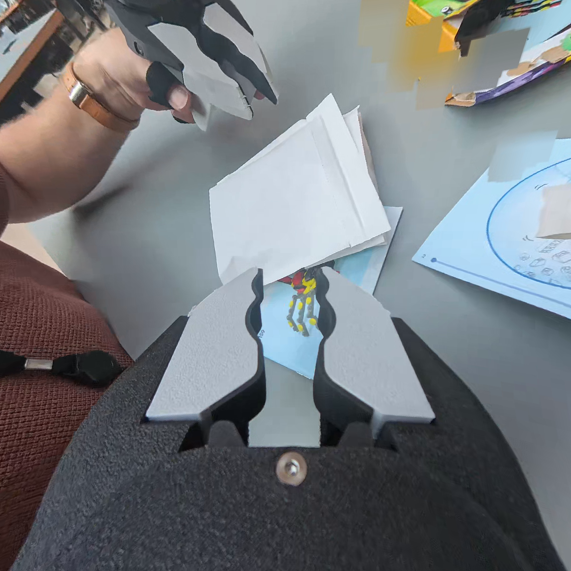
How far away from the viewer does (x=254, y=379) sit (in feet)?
0.230

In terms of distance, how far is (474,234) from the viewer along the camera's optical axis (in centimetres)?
15.1

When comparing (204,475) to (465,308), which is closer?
(204,475)

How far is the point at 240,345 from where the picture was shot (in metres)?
0.081

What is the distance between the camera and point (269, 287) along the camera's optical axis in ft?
0.689

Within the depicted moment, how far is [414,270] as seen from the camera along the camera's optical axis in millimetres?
165

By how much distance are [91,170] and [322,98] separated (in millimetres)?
294

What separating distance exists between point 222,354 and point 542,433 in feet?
0.492

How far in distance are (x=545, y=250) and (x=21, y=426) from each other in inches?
12.15

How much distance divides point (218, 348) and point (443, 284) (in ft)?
0.461

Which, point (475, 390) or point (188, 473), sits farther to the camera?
point (475, 390)

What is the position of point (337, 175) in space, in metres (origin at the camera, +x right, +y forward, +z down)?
(0.037, 0.183, -0.078)

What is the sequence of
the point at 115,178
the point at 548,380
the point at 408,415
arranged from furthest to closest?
1. the point at 115,178
2. the point at 548,380
3. the point at 408,415

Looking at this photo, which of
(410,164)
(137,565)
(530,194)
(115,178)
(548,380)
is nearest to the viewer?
(137,565)

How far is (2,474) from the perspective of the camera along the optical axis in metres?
0.143

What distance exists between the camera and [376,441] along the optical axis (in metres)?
0.064

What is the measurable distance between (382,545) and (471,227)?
16.8 centimetres

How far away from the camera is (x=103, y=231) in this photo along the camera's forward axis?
14.48 inches

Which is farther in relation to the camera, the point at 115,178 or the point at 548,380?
the point at 115,178

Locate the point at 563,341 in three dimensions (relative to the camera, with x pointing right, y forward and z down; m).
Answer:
(0.136, 0.122, 0.028)

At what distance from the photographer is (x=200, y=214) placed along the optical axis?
11.21 inches

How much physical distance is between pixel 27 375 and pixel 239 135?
0.964ft

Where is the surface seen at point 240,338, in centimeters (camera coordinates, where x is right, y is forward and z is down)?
(-1.5, 8.4, 1.7)
